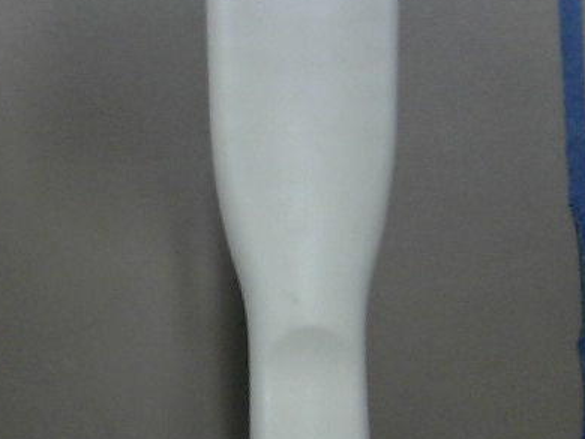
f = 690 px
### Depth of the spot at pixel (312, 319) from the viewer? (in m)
Roughly 0.157 metres.

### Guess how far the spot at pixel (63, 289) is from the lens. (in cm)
Roughly 35.4 centimetres.

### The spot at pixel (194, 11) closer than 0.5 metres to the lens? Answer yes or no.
Yes.

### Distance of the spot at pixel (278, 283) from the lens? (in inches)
Roughly 6.2 inches.

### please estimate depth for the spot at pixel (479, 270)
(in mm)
Roughly 335 millimetres.

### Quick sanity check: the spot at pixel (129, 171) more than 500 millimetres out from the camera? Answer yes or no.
No.

